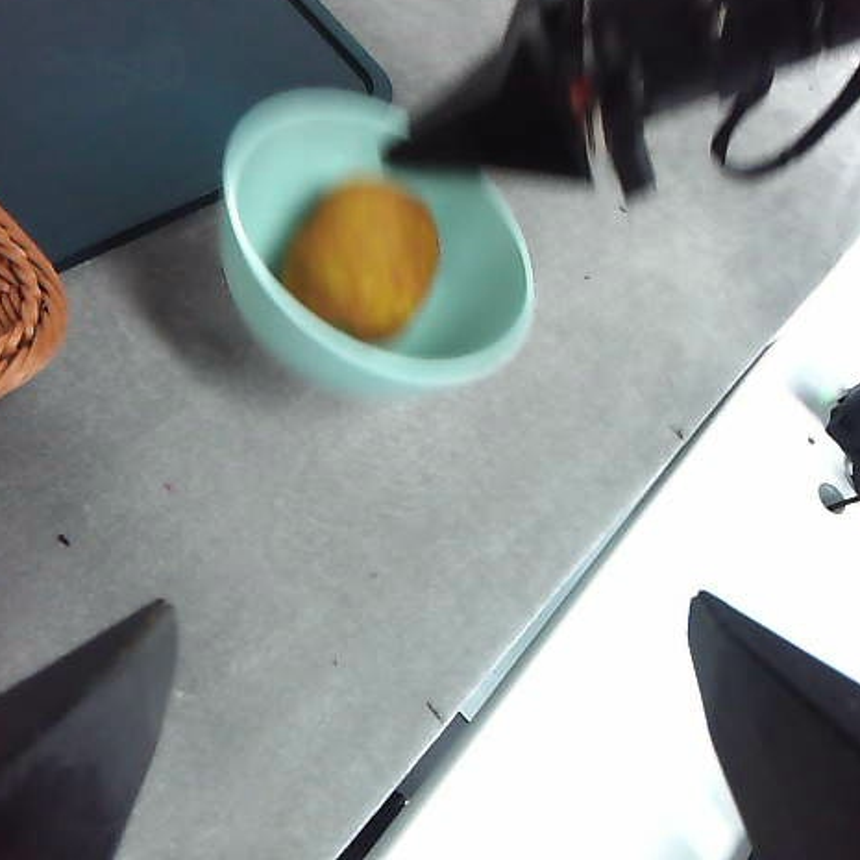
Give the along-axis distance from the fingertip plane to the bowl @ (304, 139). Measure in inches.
10.0 in
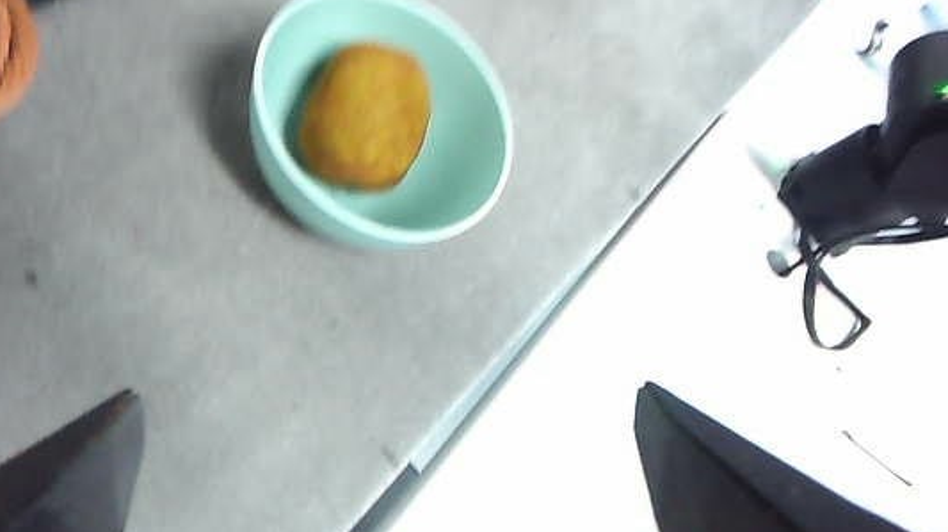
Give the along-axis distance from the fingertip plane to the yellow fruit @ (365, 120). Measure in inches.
9.4 in
